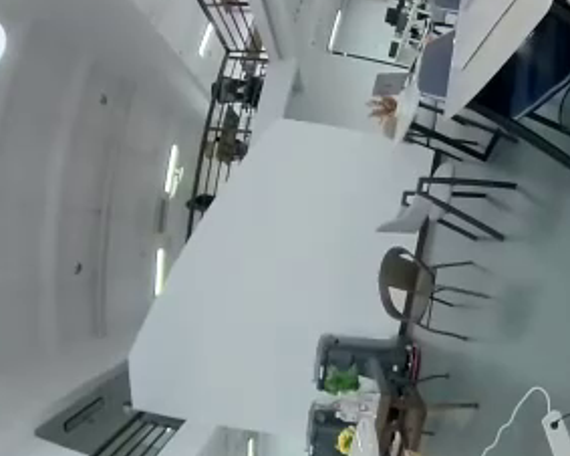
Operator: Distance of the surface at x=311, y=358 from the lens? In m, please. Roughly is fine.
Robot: roughly 3.43m
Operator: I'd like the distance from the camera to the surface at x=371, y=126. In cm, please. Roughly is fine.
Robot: roughly 617cm
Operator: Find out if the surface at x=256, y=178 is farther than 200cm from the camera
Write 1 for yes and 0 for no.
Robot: 1
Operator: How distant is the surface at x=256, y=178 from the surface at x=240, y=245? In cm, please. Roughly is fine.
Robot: roughly 82cm
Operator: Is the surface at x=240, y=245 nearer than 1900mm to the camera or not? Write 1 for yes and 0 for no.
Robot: 0
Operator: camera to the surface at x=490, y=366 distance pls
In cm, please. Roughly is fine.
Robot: roughly 139cm
